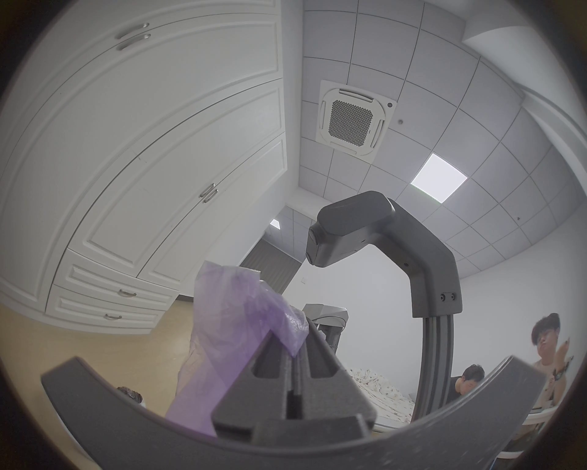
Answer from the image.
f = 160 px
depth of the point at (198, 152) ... 0.62 meters
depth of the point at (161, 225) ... 0.63 meters
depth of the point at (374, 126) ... 1.53 meters
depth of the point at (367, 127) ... 1.58 meters
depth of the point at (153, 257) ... 0.65 meters
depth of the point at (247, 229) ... 2.48 meters
